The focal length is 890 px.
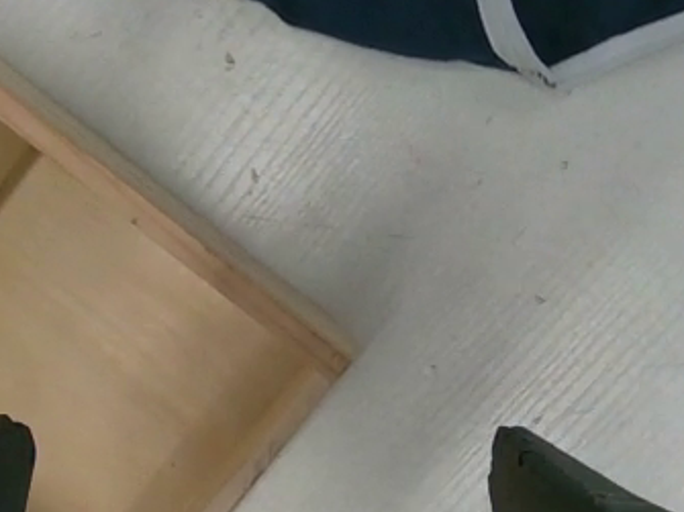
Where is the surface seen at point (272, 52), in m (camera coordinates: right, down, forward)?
(-0.021, -0.059, 0.263)

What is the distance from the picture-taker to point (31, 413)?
0.875 feet

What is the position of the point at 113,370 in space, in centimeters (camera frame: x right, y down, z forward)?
(-7.0, 3.5, 26.5)

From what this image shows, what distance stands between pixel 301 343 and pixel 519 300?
0.259ft

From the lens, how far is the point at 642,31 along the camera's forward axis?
260mm

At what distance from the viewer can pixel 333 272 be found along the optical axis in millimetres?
267

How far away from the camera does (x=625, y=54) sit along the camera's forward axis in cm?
26.1

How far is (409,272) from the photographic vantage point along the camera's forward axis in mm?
266

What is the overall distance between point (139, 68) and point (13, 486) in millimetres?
157

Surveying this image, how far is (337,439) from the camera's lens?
0.883 ft

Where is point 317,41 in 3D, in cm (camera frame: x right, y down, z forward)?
(-0.8, -6.1, 26.3)

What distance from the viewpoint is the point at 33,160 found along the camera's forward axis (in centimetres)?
26.2

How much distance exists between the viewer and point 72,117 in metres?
0.264

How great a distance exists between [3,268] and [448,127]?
0.140 meters

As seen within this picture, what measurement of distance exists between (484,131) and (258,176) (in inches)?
2.64

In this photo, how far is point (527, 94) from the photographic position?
0.262m

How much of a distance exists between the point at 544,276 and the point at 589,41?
6.7 cm

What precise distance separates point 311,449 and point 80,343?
7.8cm
